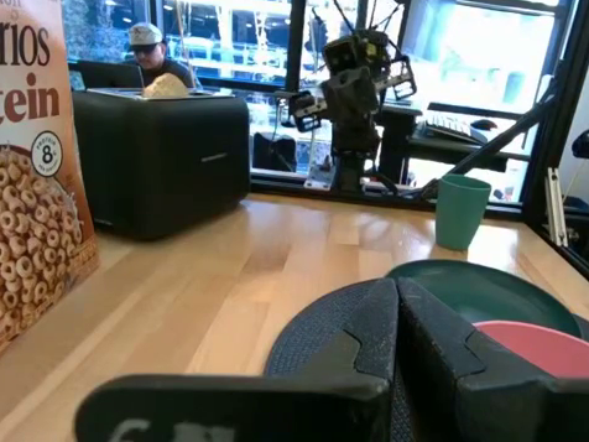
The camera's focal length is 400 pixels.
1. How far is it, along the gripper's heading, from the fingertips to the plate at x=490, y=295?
The approach depth from the fingertips to the plate at x=490, y=295 is about 30.4 cm.
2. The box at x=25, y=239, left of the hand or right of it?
Measured against the claw, the box at x=25, y=239 lies left.
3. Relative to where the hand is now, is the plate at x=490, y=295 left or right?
The side of the gripper that the plate at x=490, y=295 is on is the right.
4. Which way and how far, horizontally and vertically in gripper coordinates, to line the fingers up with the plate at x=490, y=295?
To center the plate at x=490, y=295 on the tool axis, the gripper moves 14.3 cm right and 17.7 cm down.
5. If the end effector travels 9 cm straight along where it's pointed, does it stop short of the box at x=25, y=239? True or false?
True.
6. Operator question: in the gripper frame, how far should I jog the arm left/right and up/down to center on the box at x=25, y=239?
The alignment correction needed for the box at x=25, y=239 in the gripper's frame is 28.5 cm left and 6.9 cm down.
